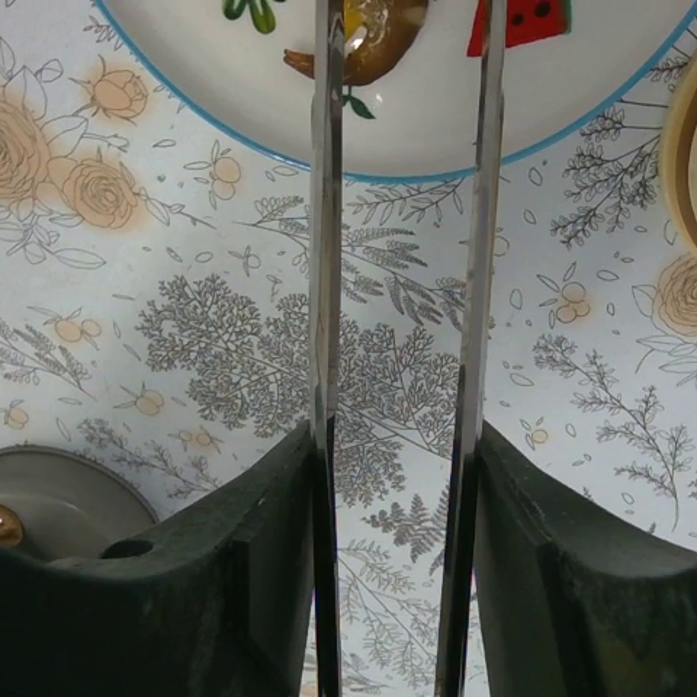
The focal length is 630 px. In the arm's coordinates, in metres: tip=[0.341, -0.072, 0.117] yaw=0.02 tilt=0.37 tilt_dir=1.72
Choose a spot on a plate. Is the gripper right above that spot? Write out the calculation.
Plate: at (205, 54)
Going straight down, the gripper lands at: (411, 261)
Gap right in the image ~ -0.066 m
Gap up in the image ~ 0.076 m
Image right, in the arm's axes = (cos(yaw), sin(yaw)) = (cos(0.02), sin(0.02)) = (1.000, 0.020)
Image up, in the arm's axes = (-sin(yaw), cos(yaw)) = (-0.020, 1.000)
Move = gap right * image right + gap up * image up = -0.066 * (1.000, 0.020) + 0.076 * (-0.020, 1.000) = (-0.068, 0.075) m
Goal = tip + move = (0.341, -0.072) + (-0.068, 0.075) = (0.273, 0.003) m
Length of the move = sqrt((-0.068)**2 + 0.075**2) = 0.101 m
Lined up (within 0.02 m)? 0.101 >= 0.02, so no
